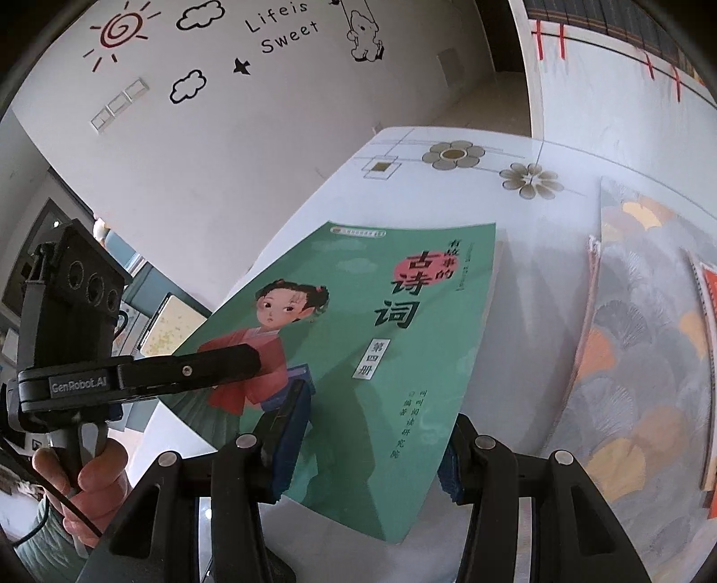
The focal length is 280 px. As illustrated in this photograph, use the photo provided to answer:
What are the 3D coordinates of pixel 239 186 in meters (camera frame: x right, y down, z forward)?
(-0.527, -0.561, 1.006)

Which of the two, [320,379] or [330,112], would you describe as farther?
[330,112]

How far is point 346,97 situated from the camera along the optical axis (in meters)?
1.17

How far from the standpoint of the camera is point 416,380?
11.1cm

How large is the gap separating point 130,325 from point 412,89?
226.1cm

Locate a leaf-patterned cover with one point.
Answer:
[637, 336]

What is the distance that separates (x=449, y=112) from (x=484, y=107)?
1.149 feet

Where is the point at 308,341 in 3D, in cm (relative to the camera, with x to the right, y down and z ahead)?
(-2.8, 1.2, 14.3)

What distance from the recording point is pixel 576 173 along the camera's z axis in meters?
0.22

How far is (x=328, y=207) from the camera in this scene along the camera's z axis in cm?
33.2

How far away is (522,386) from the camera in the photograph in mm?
151

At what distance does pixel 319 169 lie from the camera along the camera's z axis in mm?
1272

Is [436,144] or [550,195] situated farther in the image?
[436,144]

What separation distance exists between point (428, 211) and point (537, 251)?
0.388 feet

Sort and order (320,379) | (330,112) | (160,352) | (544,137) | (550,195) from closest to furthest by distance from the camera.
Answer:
(320,379)
(550,195)
(544,137)
(160,352)
(330,112)

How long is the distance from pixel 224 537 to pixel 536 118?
1.511 ft

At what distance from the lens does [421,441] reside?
3.52 inches

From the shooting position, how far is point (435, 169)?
11.74 inches
